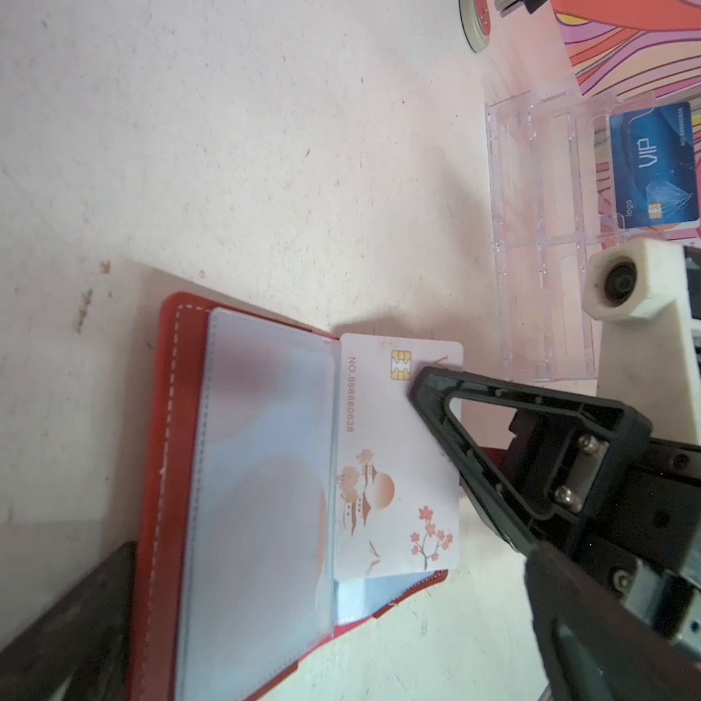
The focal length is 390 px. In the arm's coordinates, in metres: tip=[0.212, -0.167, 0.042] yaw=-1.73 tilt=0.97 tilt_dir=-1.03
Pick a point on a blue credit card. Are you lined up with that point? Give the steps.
Blue credit card: pixel (652, 135)
Going straight down, the gripper lands at: (263, 542)
Error right in the picture: about 0.296 m
Error up in the picture: about 0.217 m
Picture right, in the arm's axes = (cos(yaw), sin(yaw)) = (cos(-1.73), sin(-1.73)) = (-0.159, -0.987)
Picture up, in the arm's axes = (-sin(yaw), cos(yaw)) = (0.987, -0.159)
Move = error right * picture right + error up * picture up = 0.296 * (-0.159, -0.987) + 0.217 * (0.987, -0.159) = (0.167, -0.327) m
Target = tip + move = (0.212, -0.167) + (0.167, -0.327) = (0.379, -0.494) m
Distance to move = sqrt(0.167^2 + (-0.327)^2) = 0.367 m
Lined up (within 0.02 m)? 0.367 >= 0.02, so no
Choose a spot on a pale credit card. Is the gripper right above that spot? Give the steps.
Pale credit card: pixel (395, 473)
Going straight down, the gripper lands at: (263, 542)
Error right in the picture: about 0.059 m
Error up in the picture: about 0.010 m
Picture right, in the arm's axes = (cos(yaw), sin(yaw)) = (cos(-1.73), sin(-1.73)) = (-0.159, -0.987)
Picture up, in the arm's axes = (-sin(yaw), cos(yaw)) = (0.987, -0.159)
Move = error right * picture right + error up * picture up = 0.059 * (-0.159, -0.987) + 0.010 * (0.987, -0.159) = (0.000, -0.060) m
Target = tip + move = (0.212, -0.167) + (0.000, -0.060) = (0.212, -0.227) m
Distance to move = sqrt(0.000^2 + (-0.060)^2) = 0.060 m
Lined up (within 0.02 m)? 0.060 >= 0.02, so no
